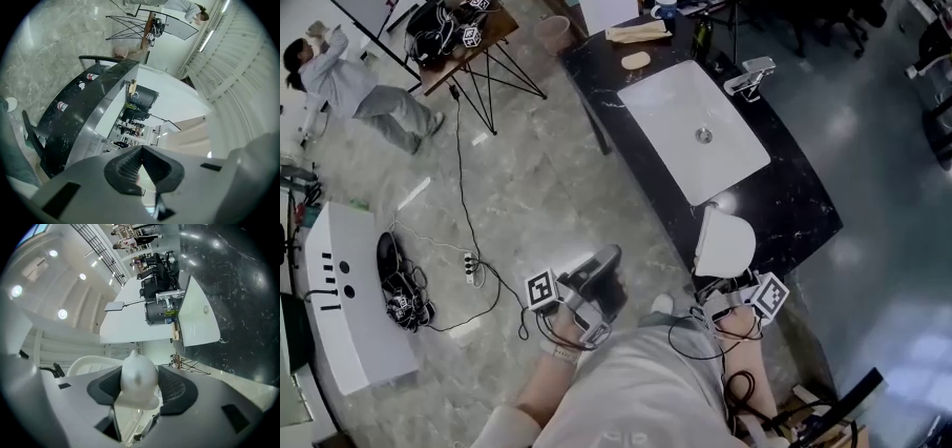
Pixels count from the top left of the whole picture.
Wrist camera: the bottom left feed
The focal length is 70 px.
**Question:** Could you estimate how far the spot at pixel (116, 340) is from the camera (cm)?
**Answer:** Its depth is about 159.7 cm.

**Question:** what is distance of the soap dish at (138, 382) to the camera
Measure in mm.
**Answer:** Depth: 83 mm.

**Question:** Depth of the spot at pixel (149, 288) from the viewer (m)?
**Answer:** It's roughly 1.614 m from the lens.

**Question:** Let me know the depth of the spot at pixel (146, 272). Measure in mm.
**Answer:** Estimated at 1536 mm.

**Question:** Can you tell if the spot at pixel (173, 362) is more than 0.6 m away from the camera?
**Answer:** Yep

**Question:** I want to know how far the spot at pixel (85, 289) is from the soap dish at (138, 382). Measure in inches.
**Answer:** The distance is about 256.8 in.

